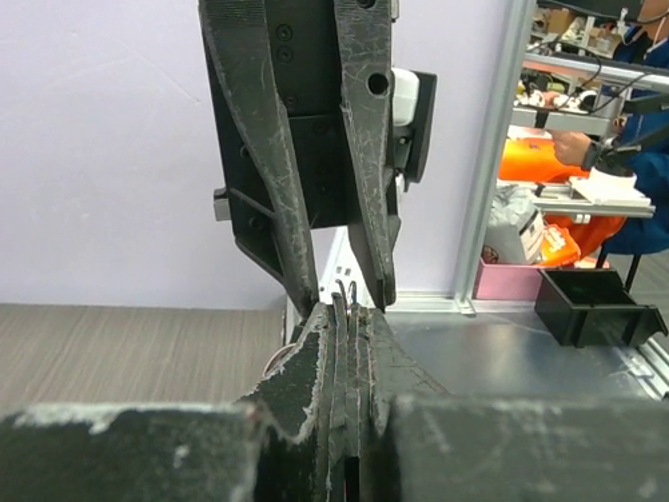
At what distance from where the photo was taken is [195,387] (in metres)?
0.66

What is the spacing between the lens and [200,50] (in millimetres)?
684

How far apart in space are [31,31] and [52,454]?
779 mm

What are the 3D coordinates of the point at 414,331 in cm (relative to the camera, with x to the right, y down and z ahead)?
(12.3, 12.3, 79.4)

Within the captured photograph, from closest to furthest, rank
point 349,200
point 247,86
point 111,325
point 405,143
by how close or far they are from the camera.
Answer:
point 247,86 → point 349,200 → point 405,143 → point 111,325

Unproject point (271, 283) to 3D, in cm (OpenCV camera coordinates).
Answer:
(-9.9, 5.2, 84.4)

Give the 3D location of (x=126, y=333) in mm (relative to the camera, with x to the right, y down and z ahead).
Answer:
(-293, 116, 751)

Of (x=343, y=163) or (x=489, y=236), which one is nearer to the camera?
(x=343, y=163)

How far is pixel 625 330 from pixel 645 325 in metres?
0.03

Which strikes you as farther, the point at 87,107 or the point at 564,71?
the point at 564,71

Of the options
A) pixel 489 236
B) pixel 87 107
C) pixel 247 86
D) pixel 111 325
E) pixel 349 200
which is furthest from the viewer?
pixel 489 236

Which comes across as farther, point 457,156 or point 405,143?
point 457,156

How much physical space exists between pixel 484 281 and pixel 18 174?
2.338ft

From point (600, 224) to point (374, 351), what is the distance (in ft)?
4.53

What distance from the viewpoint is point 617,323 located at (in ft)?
2.49

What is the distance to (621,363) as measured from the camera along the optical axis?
0.75 m

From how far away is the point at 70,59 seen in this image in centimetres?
68.1

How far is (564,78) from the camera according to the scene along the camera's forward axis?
814mm

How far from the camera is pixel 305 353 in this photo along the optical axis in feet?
0.34

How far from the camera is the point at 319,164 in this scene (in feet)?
0.71

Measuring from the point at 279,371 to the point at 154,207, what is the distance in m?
0.73

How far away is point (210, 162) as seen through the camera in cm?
75.1

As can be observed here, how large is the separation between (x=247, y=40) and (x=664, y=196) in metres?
1.45
